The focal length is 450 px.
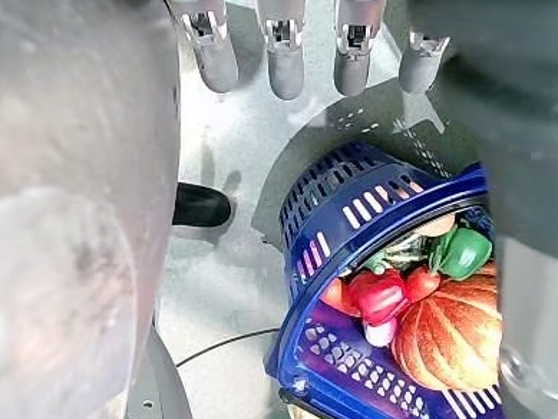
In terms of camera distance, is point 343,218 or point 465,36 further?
point 343,218

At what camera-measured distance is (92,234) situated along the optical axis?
107mm

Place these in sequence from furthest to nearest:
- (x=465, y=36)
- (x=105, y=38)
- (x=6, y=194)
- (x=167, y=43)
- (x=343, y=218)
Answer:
1. (x=343, y=218)
2. (x=167, y=43)
3. (x=105, y=38)
4. (x=6, y=194)
5. (x=465, y=36)

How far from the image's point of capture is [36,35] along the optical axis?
0.10m

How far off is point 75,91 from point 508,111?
91 mm

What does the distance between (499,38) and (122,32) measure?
0.306 feet

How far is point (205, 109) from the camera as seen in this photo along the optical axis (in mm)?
768

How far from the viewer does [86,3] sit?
0.11 metres

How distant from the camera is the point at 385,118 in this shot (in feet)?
2.65

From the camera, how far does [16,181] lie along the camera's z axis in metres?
0.09

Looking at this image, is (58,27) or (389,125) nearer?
(58,27)

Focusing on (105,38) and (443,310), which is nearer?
(105,38)

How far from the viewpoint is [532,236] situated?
0.09 metres

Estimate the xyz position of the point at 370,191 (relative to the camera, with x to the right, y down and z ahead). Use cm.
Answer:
(11.6, -2.2, 56.1)

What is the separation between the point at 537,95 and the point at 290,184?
77.5 centimetres

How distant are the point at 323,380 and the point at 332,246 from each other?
0.542 feet

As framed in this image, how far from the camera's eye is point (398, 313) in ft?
2.29

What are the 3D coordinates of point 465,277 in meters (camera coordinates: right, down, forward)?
(0.282, 0.104, 0.659)

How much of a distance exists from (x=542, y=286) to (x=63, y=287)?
0.11 meters

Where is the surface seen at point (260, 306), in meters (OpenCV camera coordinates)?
(-0.040, 0.206, 0.943)

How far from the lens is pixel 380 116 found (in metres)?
0.80

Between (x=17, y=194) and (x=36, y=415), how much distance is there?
0.146 ft

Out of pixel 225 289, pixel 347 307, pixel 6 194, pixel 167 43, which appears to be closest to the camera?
pixel 6 194
